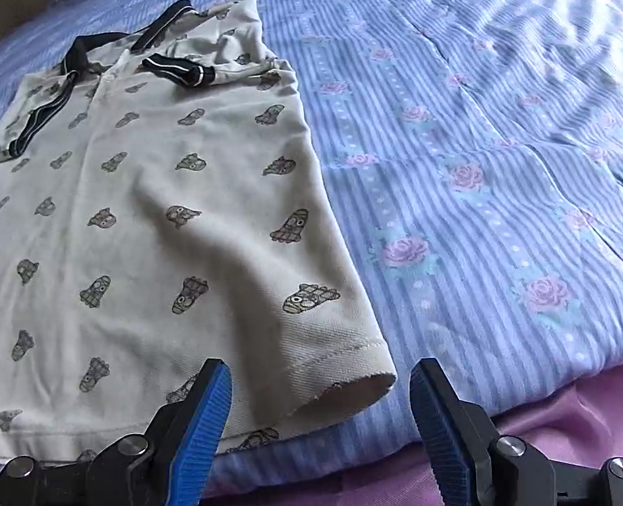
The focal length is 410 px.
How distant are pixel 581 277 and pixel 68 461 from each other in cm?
25.2

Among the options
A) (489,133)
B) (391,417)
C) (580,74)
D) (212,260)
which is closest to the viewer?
(391,417)

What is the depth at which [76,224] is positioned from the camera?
0.237 metres

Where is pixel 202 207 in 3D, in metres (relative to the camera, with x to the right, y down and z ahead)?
(-0.062, -0.026, 0.225)

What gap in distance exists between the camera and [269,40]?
0.349m

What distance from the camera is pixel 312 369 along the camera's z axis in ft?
0.442

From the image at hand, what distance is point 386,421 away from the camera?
0.132 metres

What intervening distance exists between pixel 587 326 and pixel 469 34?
319mm

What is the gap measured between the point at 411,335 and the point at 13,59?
32.82 inches

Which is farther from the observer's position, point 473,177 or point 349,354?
point 473,177

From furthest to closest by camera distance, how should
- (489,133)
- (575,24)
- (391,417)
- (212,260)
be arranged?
(575,24) → (489,133) → (212,260) → (391,417)

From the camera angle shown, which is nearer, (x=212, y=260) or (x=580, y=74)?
(x=212, y=260)

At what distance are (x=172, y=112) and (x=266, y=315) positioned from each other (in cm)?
21.6

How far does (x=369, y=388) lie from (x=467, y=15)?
416 mm

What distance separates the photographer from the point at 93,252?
22.2 cm

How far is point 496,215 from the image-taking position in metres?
0.186

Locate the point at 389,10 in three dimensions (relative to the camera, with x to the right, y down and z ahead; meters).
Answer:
(0.085, -0.268, 0.386)

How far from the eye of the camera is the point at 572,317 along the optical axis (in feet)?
0.456

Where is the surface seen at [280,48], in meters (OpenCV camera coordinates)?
(-0.029, -0.187, 0.338)

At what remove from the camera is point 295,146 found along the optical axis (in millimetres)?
241

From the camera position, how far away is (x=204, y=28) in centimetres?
37.9

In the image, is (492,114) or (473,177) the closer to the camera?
(473,177)

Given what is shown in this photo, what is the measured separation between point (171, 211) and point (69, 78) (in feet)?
0.956
